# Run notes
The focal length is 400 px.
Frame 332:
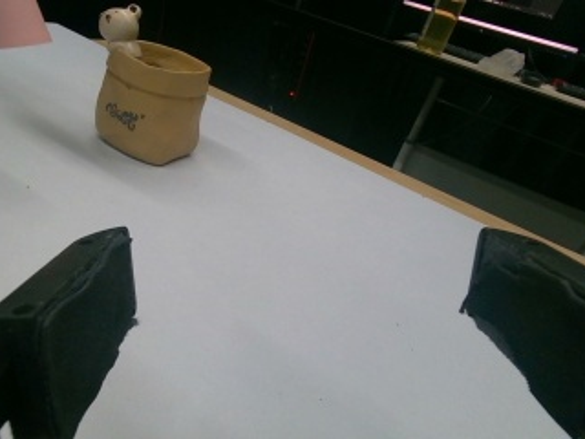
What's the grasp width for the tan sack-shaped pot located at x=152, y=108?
approximately 3.1 inches
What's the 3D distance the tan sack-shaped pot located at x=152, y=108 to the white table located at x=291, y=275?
approximately 6.3 inches
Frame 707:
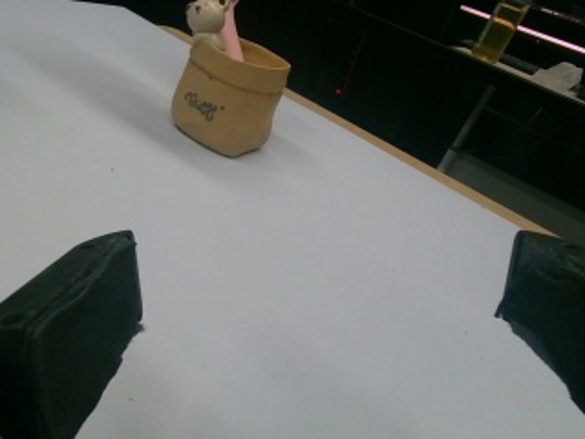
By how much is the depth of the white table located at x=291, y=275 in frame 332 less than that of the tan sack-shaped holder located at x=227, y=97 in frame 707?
1.9 inches
